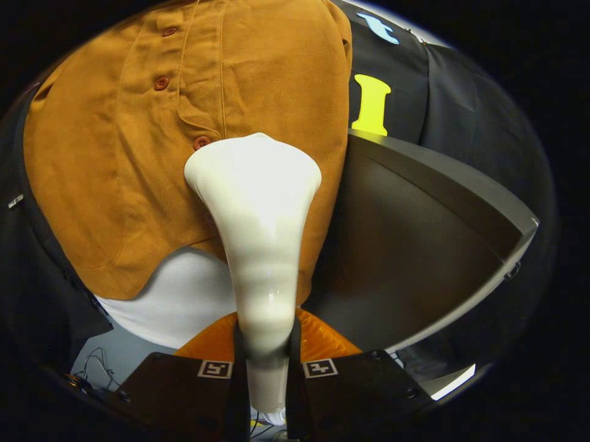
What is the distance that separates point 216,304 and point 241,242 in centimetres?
16.1

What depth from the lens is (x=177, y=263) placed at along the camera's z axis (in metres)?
0.193

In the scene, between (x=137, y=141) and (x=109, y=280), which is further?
(x=109, y=280)

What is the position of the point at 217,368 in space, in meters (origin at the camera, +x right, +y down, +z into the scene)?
(-0.030, 0.070, 0.056)

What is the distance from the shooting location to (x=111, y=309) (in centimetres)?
19.6

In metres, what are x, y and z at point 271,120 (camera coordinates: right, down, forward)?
(-0.017, -0.101, 0.155)

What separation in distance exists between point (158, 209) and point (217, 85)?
14.6 cm

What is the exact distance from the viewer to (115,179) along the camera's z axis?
5.25 inches

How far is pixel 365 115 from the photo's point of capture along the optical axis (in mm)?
618

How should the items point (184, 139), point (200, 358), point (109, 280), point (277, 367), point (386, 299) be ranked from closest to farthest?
point (200, 358) → point (277, 367) → point (386, 299) → point (184, 139) → point (109, 280)

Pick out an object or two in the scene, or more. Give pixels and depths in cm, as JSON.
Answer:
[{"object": "white garment steamer", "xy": [258, 221], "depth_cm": 10.5}, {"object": "white form", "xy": [178, 295], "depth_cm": 20.2}, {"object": "dark tabletop", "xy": [399, 102], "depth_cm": 60.2}, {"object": "mustard-brown buttoned shirt", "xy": [129, 140], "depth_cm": 12.2}]

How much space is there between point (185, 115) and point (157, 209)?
10.6 cm

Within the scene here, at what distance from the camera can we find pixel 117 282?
17.3cm

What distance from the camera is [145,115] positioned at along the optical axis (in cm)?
11.6

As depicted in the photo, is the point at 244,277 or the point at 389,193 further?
the point at 389,193

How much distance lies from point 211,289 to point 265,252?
152 mm

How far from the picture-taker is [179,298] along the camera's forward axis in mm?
203

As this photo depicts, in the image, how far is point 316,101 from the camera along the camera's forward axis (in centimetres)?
14.7
